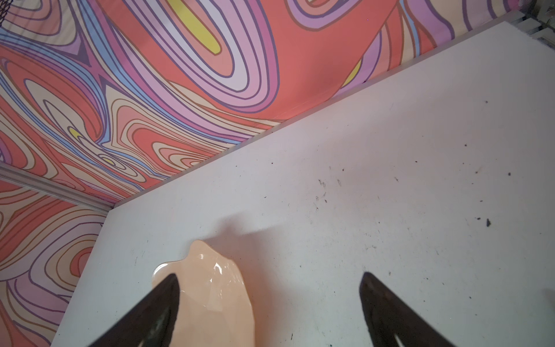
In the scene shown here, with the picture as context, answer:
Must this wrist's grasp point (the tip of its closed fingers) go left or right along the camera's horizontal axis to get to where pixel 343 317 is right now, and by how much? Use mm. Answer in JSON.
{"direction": "right", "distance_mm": 90}

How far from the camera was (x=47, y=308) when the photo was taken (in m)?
0.585

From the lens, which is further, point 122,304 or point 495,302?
point 122,304

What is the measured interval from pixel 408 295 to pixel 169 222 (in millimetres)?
492

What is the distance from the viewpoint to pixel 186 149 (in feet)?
1.788

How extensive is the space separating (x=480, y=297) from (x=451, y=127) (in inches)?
7.28

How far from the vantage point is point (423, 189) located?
239 millimetres

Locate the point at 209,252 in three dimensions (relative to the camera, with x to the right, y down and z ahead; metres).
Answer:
(-0.088, 0.115, 0.299)

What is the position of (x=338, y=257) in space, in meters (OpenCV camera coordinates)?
(0.094, 0.104, 0.255)

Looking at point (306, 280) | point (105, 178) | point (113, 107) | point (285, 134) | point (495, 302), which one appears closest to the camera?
point (495, 302)

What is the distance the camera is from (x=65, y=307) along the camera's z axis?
0.615 m

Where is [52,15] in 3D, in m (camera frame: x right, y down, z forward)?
(-0.349, -0.241, 0.316)

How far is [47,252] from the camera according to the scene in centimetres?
61.7

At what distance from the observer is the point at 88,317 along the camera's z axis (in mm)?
497

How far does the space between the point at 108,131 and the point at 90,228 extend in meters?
0.450

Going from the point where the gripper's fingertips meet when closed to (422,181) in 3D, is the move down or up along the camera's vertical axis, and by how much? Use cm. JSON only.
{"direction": "up", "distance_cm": 4.0}

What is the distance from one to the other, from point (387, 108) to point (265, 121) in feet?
0.818

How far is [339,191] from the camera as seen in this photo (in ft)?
0.969

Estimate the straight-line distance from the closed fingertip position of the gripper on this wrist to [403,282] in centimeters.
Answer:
19.8

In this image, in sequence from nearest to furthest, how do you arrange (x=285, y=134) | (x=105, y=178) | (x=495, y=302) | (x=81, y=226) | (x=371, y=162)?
(x=495, y=302), (x=371, y=162), (x=285, y=134), (x=105, y=178), (x=81, y=226)

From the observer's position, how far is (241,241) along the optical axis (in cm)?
34.7

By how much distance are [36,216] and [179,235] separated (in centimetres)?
55.9

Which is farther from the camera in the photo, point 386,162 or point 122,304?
point 122,304

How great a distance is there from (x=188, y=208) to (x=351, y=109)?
413mm

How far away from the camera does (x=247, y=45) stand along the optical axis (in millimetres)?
342

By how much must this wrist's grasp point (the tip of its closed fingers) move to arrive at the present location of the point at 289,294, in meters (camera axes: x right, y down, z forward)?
(0.032, 0.105, 0.171)

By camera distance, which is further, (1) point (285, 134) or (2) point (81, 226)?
(2) point (81, 226)
